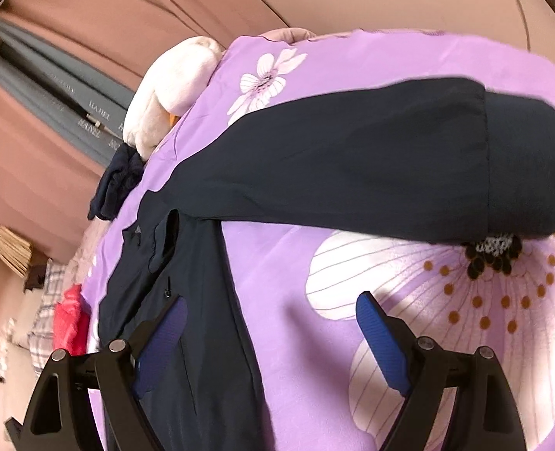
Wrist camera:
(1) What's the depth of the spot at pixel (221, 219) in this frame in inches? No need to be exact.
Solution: 10
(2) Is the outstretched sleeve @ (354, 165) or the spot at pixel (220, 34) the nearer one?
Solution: outstretched sleeve @ (354, 165)
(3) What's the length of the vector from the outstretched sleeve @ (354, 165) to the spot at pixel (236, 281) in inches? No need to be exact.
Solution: 6
